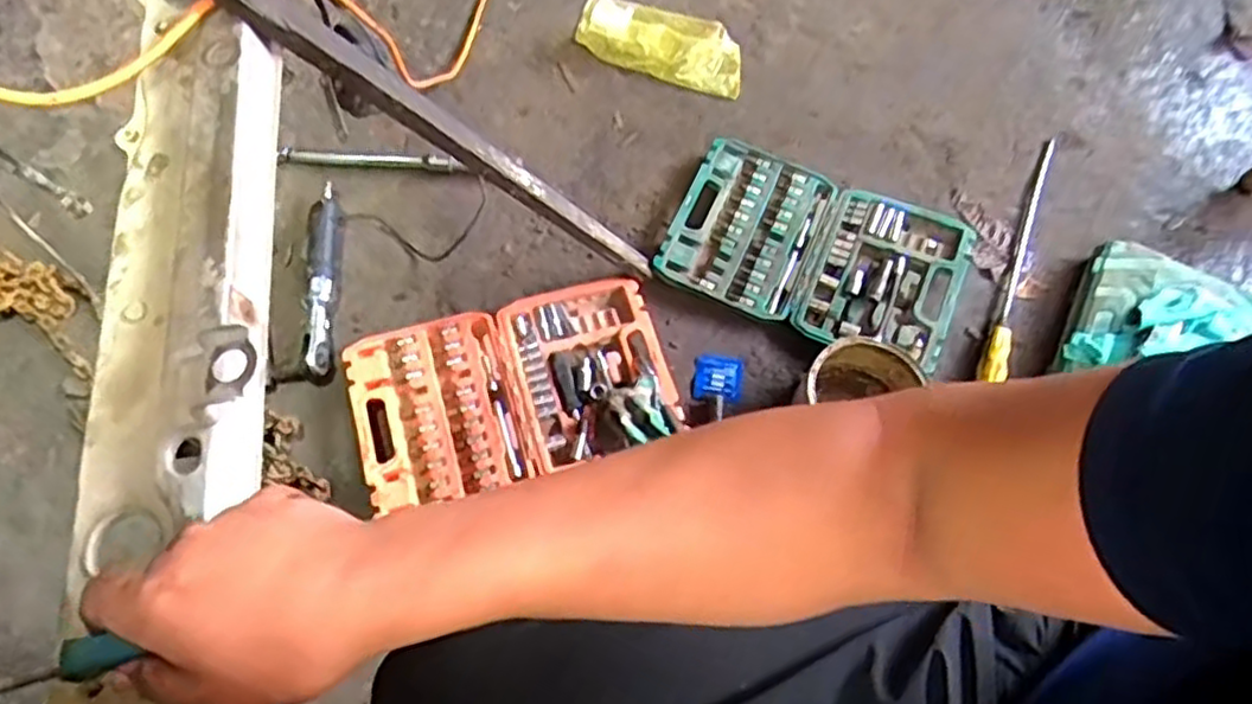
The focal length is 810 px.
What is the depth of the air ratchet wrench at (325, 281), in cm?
106.8
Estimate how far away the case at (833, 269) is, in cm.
111.2
